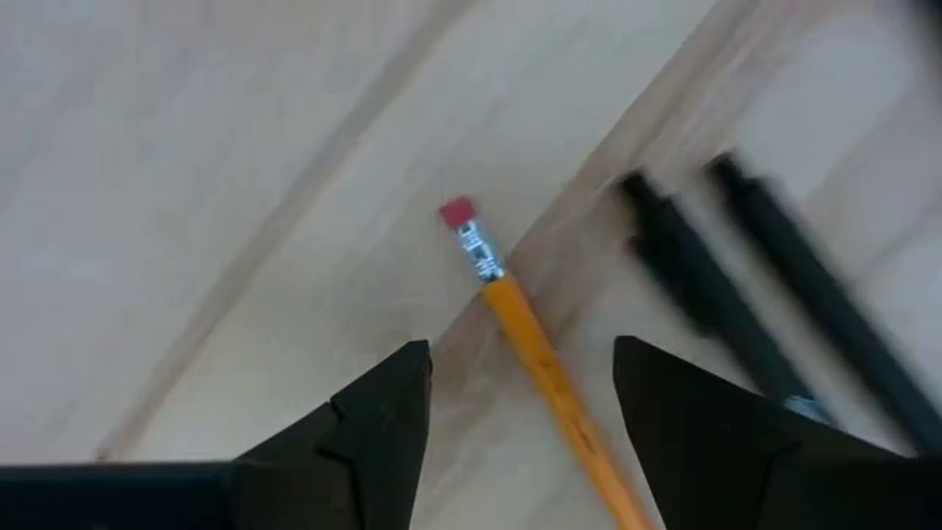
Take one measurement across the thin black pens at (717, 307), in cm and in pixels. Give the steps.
Physical size ~ 1.1 cm
Endpoints: (697, 323), (738, 292)
Size in pixels = sqrt((738 - 697)**2 + (323 - 292)**2) = 51 px
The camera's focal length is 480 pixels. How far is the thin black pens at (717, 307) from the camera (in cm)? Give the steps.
Distance from the camera = focal length * physical size / size in pixels = 480 * 1.1 / 51 = 10.4 cm
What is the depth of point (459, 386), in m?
0.11
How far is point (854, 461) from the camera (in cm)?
5.1
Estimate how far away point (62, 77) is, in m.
0.10
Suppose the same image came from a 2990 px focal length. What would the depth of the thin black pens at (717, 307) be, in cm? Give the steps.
Distance from the camera = focal length * physical size / size in pixels = 2990 * 1.1 / 51 = 64.5 cm
